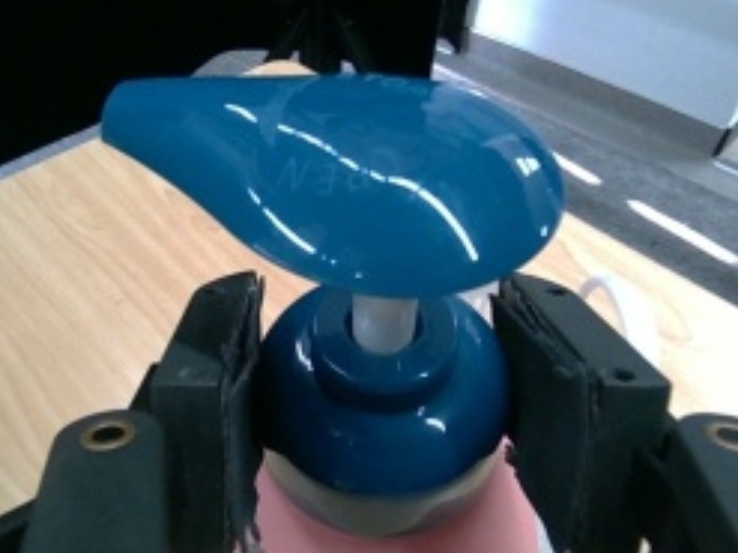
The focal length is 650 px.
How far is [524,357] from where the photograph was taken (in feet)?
0.291

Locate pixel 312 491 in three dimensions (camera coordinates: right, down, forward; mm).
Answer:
(-7, 28, 83)

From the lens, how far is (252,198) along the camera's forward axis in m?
0.065

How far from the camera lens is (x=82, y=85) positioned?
1224mm

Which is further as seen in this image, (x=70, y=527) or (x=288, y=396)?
(x=288, y=396)

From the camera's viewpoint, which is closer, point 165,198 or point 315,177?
point 315,177

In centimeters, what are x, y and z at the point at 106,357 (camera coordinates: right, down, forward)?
(-16.1, 4.9, 38.5)

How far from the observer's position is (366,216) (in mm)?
63

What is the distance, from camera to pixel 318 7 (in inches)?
60.22

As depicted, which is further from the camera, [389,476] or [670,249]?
[670,249]

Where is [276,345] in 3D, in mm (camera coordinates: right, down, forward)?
(-13, 10, 89)

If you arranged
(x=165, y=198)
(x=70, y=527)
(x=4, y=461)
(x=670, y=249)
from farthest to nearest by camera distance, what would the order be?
(x=670, y=249) → (x=165, y=198) → (x=4, y=461) → (x=70, y=527)

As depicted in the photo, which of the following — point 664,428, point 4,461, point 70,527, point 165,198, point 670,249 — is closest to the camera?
point 70,527

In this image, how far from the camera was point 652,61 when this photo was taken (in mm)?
1561

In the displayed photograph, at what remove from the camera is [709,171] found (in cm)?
153.0

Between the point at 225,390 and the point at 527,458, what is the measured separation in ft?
0.141

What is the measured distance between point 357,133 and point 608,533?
5.5 centimetres

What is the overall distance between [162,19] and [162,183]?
95.8cm

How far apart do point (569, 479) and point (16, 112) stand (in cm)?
130.3

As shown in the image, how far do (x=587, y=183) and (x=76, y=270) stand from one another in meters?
1.283

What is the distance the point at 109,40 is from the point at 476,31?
1.047 m

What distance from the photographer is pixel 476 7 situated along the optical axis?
1.833 metres

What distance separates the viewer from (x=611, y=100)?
1.668 meters
